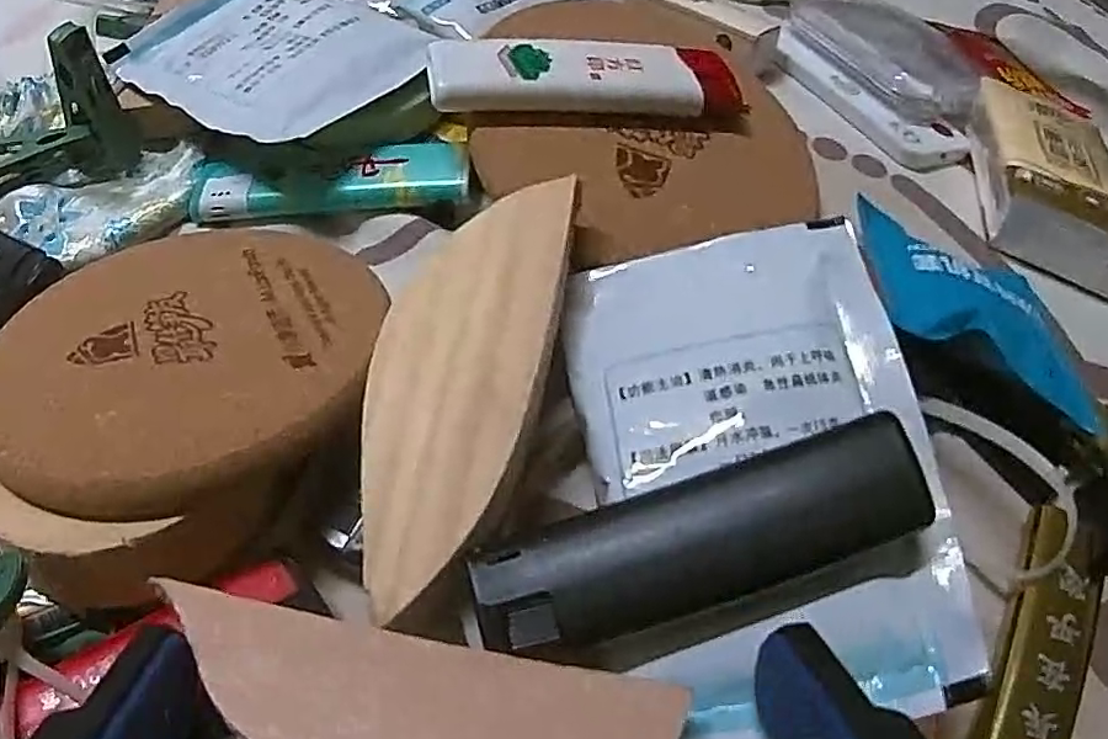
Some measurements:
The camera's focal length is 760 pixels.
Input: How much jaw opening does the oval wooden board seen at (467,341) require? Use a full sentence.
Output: To fit around the oval wooden board seen at (467,341), the fingers should spread 0.031 m.
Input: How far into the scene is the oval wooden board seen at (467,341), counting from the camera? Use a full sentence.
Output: The estimated depth of the oval wooden board seen at (467,341) from the camera is 0.136 m.
